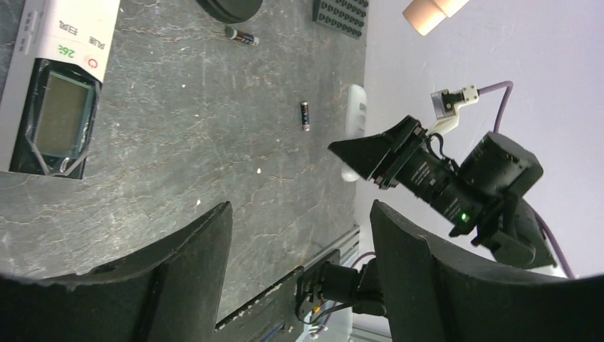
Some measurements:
whats closer to the camera the spot at pixel (285, 241) or the spot at pixel (116, 68)

spot at pixel (116, 68)

dist the spot at pixel (285, 241) to the spot at pixel (547, 52), in meters?

0.704

i need the depth for the spot at pixel (551, 212)
In meters, please.

0.669

depth from camera for the spot at pixel (88, 261)
In meters, please.

0.182

